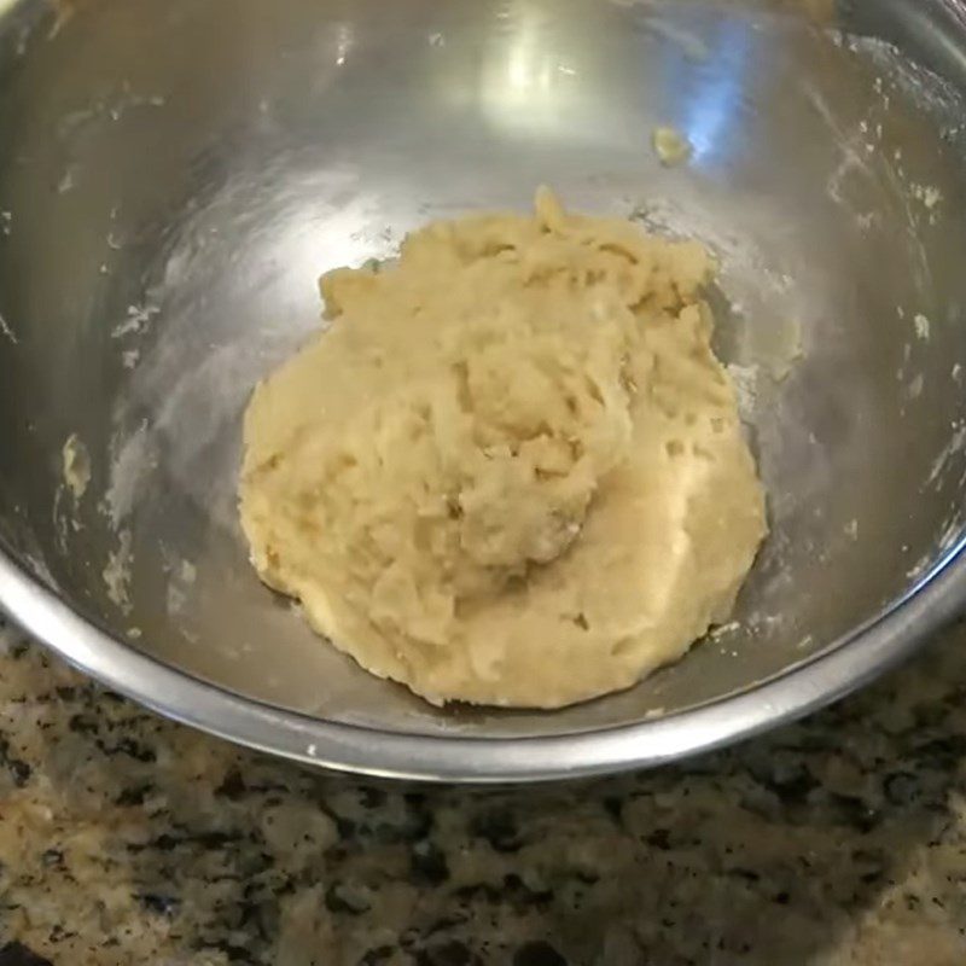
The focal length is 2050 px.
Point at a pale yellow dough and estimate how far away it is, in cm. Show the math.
Location: (508, 461)
Opposite edges: (259, 570), (719, 367)
Apparent span = √((719 − 259)² + (570 − 367)²) = 503 px
Real span ≈ 14.5 cm
Distance = focal length × real span / apparent span = 2050 × 14.5 / 503 = 59.1 cm
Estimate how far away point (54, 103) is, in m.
0.60
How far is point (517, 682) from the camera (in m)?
0.57
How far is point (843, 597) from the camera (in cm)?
57.6
